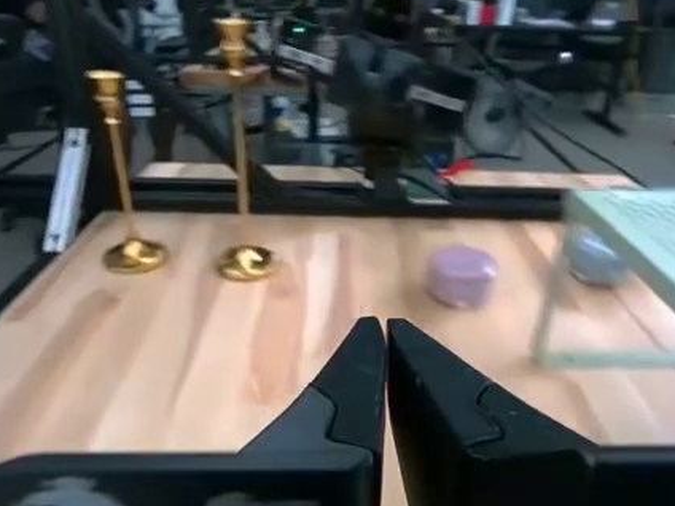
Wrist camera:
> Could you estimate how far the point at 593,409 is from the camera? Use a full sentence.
The distance from the camera to the point at 593,409 is 37.3 cm.
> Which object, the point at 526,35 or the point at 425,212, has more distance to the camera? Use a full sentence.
Checking the point at 526,35 against the point at 425,212, the farther from the camera turns out to be the point at 526,35.
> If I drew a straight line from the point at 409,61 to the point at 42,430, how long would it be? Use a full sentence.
The distance of the point at 409,61 from the point at 42,430 is about 39.5 cm.
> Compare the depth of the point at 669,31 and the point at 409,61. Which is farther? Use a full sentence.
Of the two, the point at 669,31 and the point at 409,61, the farther is the point at 669,31.
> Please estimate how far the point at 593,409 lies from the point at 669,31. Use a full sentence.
A string stretched from the point at 593,409 to the point at 669,31 would measure 499.3 cm.
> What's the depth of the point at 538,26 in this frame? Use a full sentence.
In camera coordinates, the point at 538,26 has a depth of 370.1 cm.
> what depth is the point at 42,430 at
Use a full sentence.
In this image, the depth of the point at 42,430 is roughly 34.8 cm.
